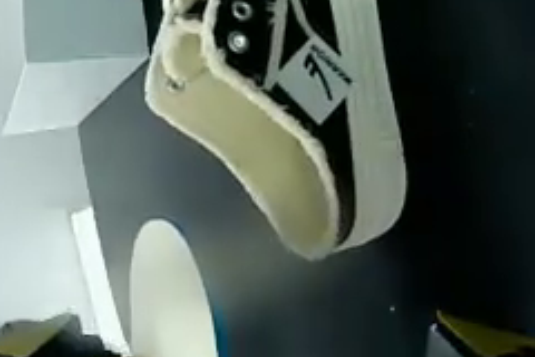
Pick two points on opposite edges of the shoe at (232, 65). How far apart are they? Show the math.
Real size ≈ 13.0 cm
Endpoints: (148, 80), (379, 40)
Size in pixels = √((379 - 148)² + (80 - 40)²) = 234 px
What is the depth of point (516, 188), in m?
0.199
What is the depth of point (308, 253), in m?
0.256
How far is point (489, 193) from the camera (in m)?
0.211
